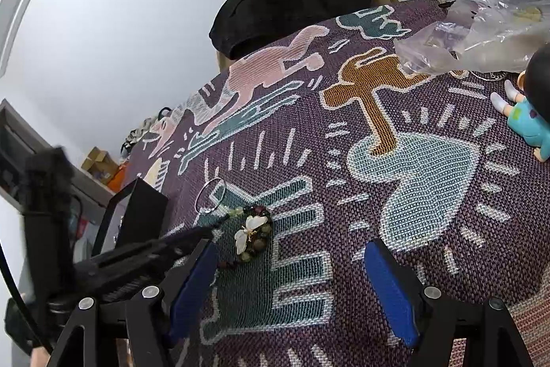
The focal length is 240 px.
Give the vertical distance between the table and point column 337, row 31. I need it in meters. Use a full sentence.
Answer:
Measured up from the table, point column 337, row 31 is at 0.017 metres.
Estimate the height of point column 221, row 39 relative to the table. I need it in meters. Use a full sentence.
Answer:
Point column 221, row 39 is 0.072 metres above the table.
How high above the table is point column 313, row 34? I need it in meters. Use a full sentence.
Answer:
Relative to the table, the height of point column 313, row 34 is 0.025 metres.
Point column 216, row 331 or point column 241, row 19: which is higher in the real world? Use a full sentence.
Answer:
Of point column 216, row 331 and point column 241, row 19, point column 241, row 19 is higher.
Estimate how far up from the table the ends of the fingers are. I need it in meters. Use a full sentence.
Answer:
The fingertips are 0.051 metres off the table.
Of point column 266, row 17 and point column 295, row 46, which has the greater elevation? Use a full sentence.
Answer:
The one that's higher is point column 266, row 17.
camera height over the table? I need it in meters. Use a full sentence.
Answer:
The lens's height over the table is 0.159 metres.
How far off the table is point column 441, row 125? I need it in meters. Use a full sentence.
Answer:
Relative to the table, the height of point column 441, row 125 is 0.000 metres.
